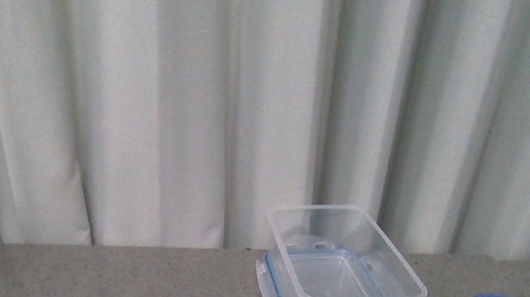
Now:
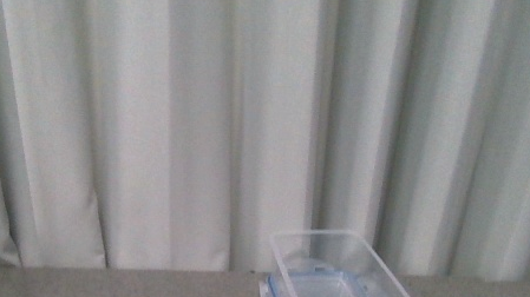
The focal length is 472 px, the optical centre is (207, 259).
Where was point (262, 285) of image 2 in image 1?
[259, 264]
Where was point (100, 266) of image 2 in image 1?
[85, 243]
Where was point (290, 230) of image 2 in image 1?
[290, 205]
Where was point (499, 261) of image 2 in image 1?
[510, 238]
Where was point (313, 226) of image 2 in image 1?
[313, 202]
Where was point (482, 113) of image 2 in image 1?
[501, 78]
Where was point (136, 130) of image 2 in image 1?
[121, 94]
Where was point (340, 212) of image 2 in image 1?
[343, 186]
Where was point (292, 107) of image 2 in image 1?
[293, 70]
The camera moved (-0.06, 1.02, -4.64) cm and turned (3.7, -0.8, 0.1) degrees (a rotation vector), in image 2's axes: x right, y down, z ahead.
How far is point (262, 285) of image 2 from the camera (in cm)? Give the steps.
Match in image 1: (259, 264)
Lens distortion: small
With the camera's turn undone = (259, 264) rotated by (-3.7, 0.8, -0.1) degrees = (266, 294)
Parallax in y = 294 - 285 = 9 px, too small to triangulate
Depth: about 64.1 cm
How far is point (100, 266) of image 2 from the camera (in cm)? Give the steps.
Match in image 1: (85, 243)
Lens distortion: small
With the camera's turn undone = (85, 243) rotated by (-3.7, 0.8, -0.1) degrees = (92, 274)
Parallax in x = 92 - 100 = -8 px, too small to triangulate
Depth: about 72.5 cm
